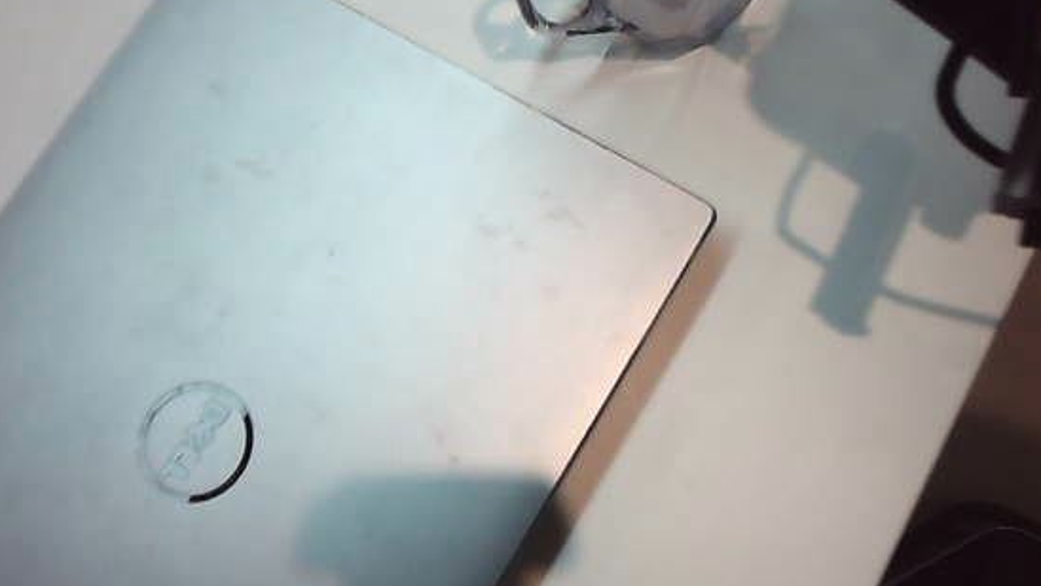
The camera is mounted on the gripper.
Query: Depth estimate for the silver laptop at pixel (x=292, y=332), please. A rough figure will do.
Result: ~0.30 meters.
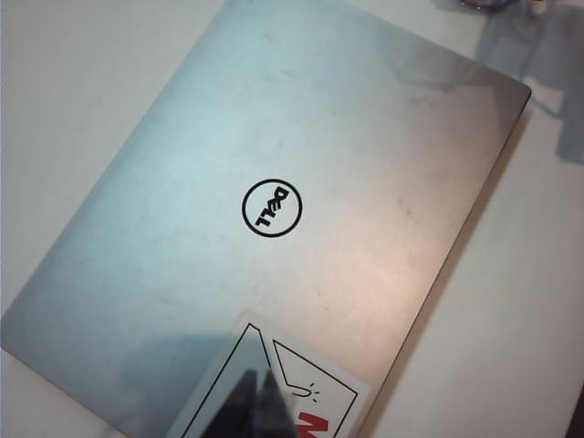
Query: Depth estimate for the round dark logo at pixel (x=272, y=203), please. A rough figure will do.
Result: ~0.27 meters.
